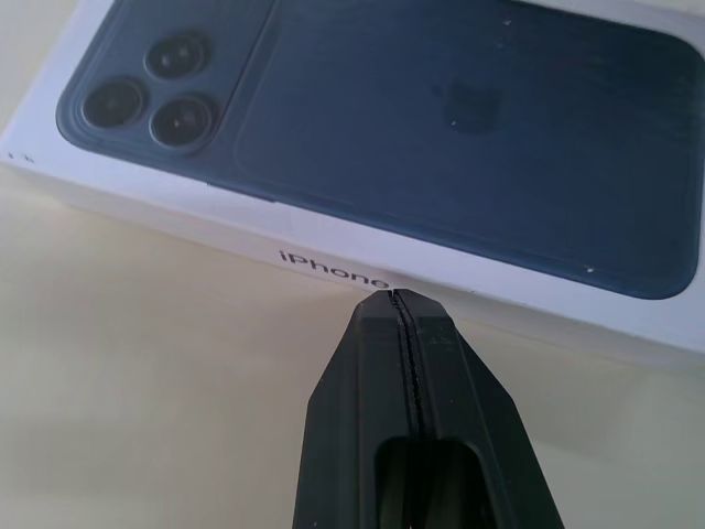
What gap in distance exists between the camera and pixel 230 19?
0.348ft

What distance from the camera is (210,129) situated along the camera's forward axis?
0.10 m

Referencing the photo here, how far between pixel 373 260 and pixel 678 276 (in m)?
0.06

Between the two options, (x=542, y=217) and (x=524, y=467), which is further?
(x=542, y=217)

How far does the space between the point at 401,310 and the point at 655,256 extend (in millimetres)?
56

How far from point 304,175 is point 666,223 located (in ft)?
0.26

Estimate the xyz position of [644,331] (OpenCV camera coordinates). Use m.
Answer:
(0.057, 0.013, 0.085)

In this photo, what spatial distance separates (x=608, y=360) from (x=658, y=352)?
0.01m

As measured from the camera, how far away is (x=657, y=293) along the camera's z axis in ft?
0.29

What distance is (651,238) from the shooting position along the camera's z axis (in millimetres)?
90

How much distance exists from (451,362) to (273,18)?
0.09 meters

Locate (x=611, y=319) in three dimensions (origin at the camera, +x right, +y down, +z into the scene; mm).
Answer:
(51, 10, 85)

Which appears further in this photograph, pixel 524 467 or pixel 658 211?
pixel 658 211

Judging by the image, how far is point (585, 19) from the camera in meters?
0.11

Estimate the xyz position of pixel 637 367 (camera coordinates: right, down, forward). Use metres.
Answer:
(0.068, 0.024, 0.104)

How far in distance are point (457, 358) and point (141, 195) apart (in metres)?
0.08

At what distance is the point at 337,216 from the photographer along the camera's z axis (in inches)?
3.63

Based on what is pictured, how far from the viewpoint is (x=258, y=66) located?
4.04 inches

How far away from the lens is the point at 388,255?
3.54 inches

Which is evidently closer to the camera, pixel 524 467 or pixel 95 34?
pixel 524 467

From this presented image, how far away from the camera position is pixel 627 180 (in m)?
0.09
